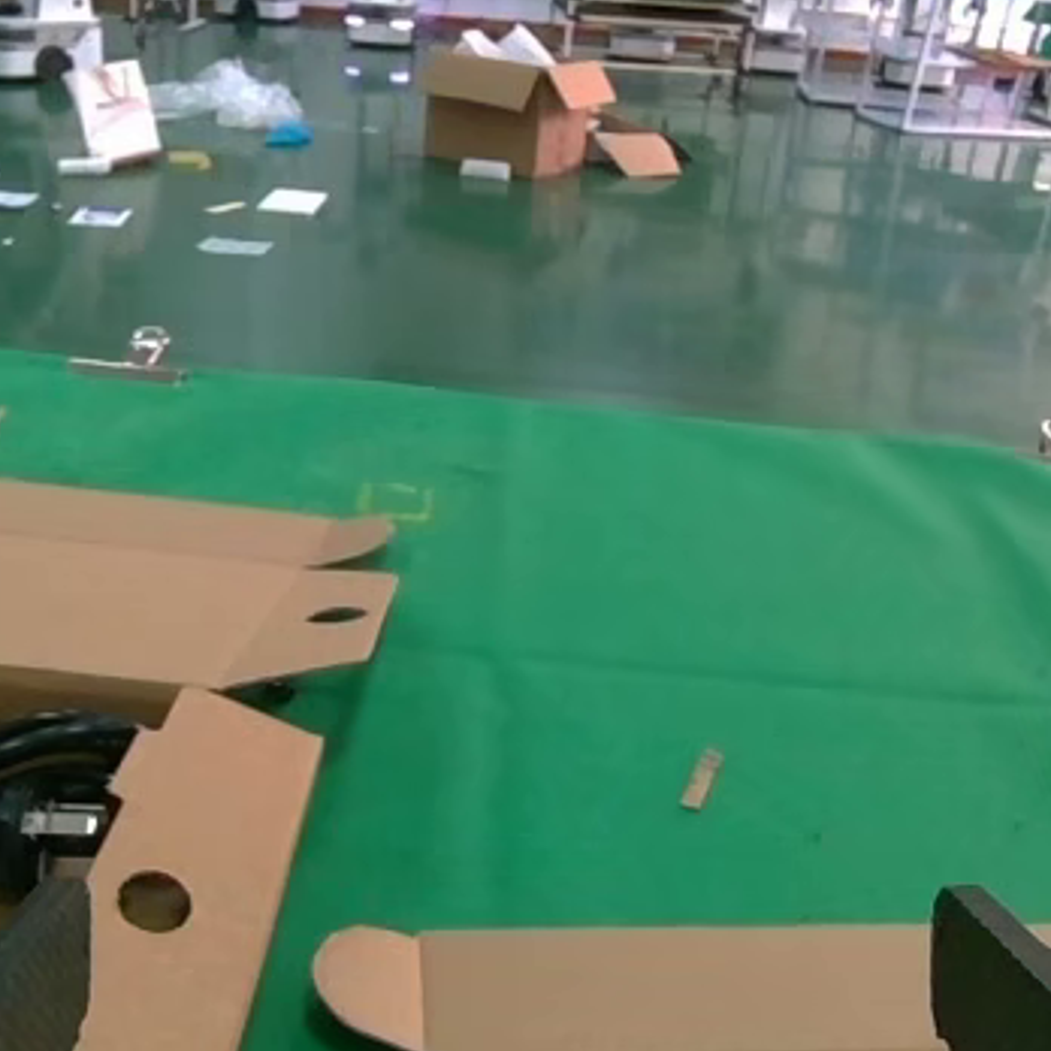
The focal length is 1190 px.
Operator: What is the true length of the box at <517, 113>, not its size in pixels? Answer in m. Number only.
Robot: 0.57
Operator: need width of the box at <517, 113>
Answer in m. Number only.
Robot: 0.36
